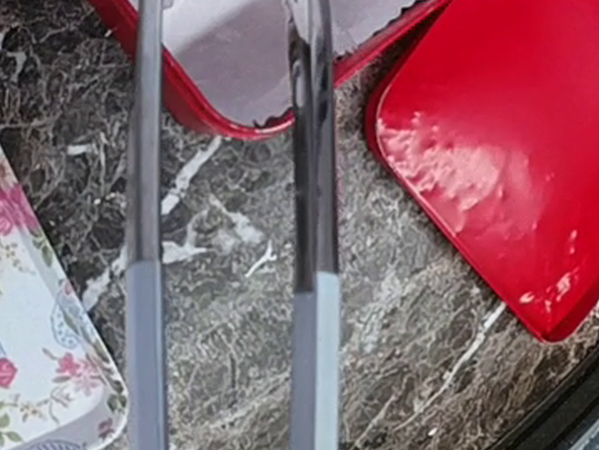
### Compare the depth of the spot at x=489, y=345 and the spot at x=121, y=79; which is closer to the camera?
the spot at x=121, y=79

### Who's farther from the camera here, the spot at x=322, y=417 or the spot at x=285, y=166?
the spot at x=285, y=166

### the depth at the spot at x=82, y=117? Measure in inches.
7.9 inches

